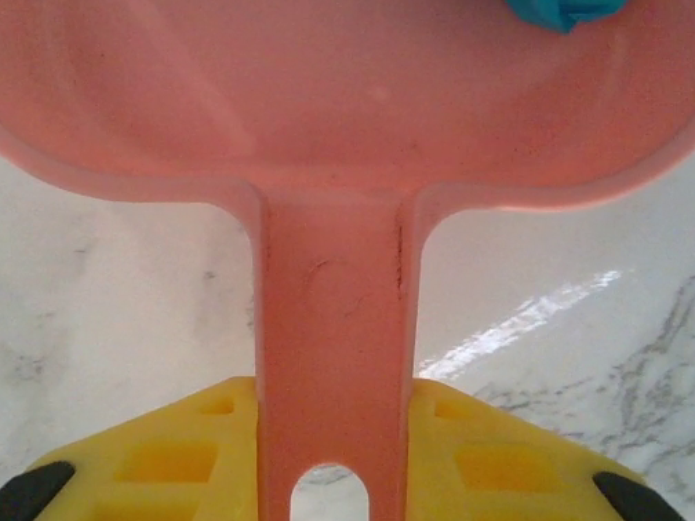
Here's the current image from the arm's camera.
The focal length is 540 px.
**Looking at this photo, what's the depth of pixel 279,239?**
Close to 0.085 m.

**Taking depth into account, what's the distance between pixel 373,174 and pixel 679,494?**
It's about 0.117 m.

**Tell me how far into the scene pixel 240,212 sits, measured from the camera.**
0.080 m or so.

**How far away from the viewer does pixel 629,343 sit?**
0.137 m or so.

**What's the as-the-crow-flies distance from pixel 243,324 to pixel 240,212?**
The distance is about 0.055 m.

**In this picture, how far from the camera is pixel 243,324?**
It's roughly 0.129 m from the lens.

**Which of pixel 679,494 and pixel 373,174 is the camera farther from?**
I'd go with pixel 679,494.

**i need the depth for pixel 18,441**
Approximately 0.131 m.

